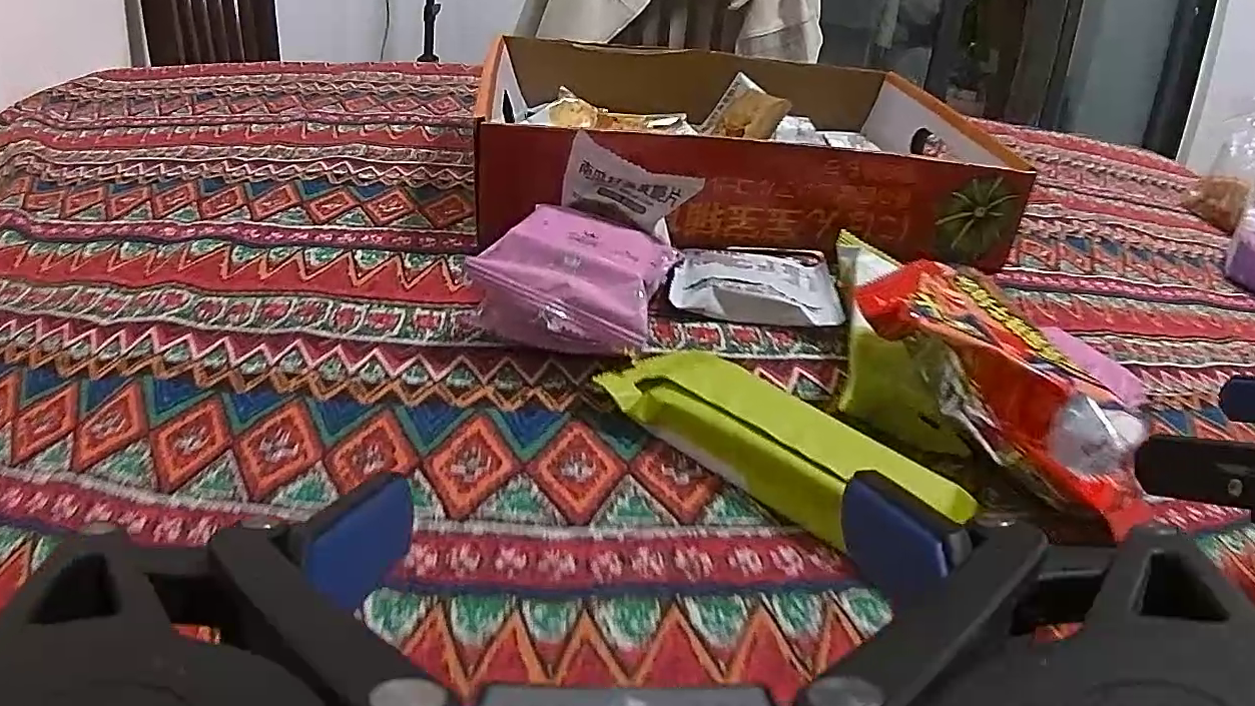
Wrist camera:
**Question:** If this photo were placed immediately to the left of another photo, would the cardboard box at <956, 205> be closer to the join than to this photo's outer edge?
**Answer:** yes

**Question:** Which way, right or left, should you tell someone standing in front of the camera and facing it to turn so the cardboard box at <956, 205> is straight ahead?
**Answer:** left

